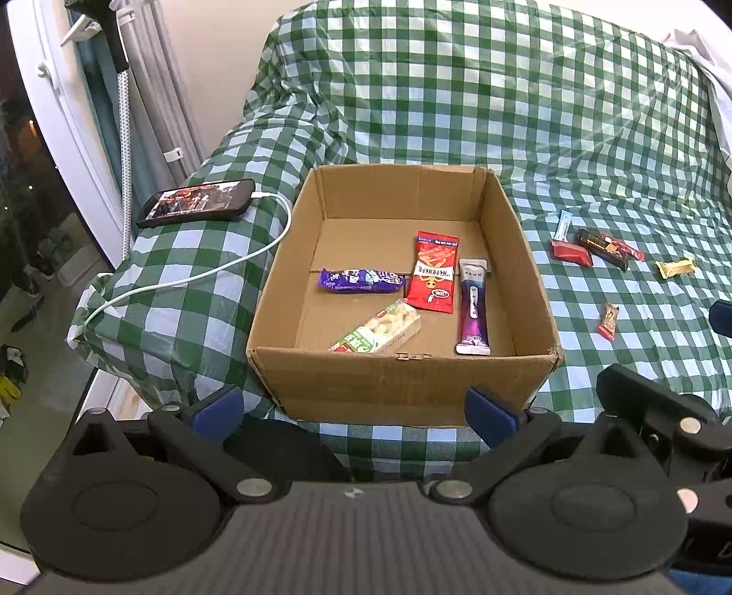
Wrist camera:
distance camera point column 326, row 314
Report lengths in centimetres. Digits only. 43.8
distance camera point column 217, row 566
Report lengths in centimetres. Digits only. 3.7
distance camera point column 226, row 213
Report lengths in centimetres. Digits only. 37.3
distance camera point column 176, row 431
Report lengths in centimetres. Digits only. 7.7
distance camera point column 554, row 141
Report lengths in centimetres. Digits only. 63.0
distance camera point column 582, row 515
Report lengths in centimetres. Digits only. 4.3
